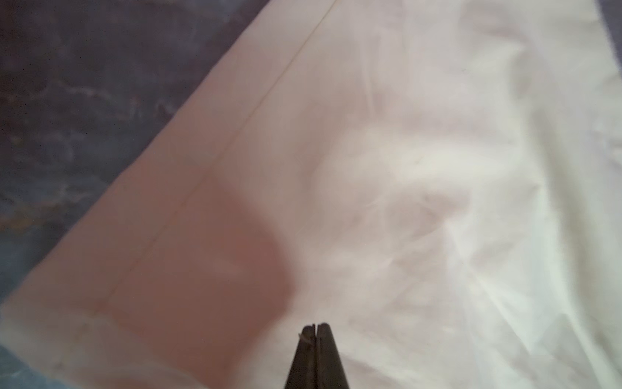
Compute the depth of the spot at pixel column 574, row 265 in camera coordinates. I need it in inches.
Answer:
6.1
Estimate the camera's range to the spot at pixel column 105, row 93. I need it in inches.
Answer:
4.0
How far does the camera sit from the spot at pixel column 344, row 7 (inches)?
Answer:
4.5
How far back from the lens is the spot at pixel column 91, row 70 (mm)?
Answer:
99
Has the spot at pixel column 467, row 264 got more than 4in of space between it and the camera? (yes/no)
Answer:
Yes.
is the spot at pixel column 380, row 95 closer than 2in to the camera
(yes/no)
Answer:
No.
